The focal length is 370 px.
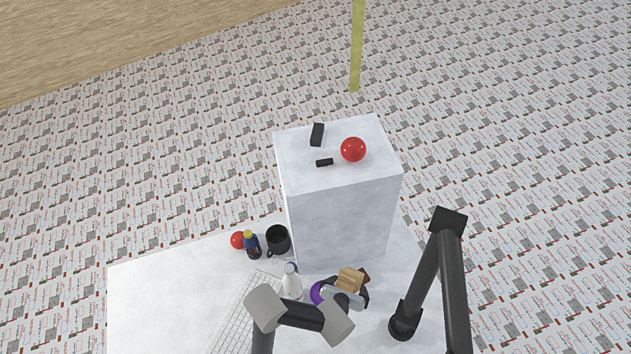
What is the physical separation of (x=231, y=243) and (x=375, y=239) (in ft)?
1.702

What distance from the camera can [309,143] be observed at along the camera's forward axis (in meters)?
1.051

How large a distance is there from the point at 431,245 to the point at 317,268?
531mm

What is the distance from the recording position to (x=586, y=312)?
2.034 metres

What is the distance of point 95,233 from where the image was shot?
2430mm

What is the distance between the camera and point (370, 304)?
4.083 feet

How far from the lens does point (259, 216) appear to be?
2.475m

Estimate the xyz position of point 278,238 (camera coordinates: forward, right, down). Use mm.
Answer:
(1405, -141, 233)

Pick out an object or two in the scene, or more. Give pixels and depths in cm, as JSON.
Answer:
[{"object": "block", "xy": [317, 134], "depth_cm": 103.9}, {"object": "keyboard", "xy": [235, 330], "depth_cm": 118.7}, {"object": "mug", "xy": [277, 237], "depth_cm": 140.7}]

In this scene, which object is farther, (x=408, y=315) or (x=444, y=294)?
(x=408, y=315)

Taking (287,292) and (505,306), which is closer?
(287,292)

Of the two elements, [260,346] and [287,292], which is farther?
[287,292]

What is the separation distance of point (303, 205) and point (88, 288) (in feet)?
6.221

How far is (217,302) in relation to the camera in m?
1.264

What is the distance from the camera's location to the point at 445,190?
2.553 m

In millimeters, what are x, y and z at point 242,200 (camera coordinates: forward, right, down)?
(2561, -502, 160)

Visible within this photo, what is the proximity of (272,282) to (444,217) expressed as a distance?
2.269 feet

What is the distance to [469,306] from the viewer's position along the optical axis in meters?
2.068
